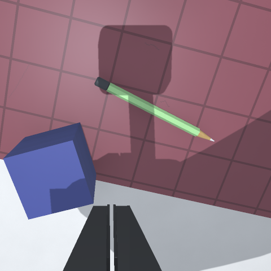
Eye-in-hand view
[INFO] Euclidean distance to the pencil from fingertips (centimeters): 11.1
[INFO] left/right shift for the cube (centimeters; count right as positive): -4.1
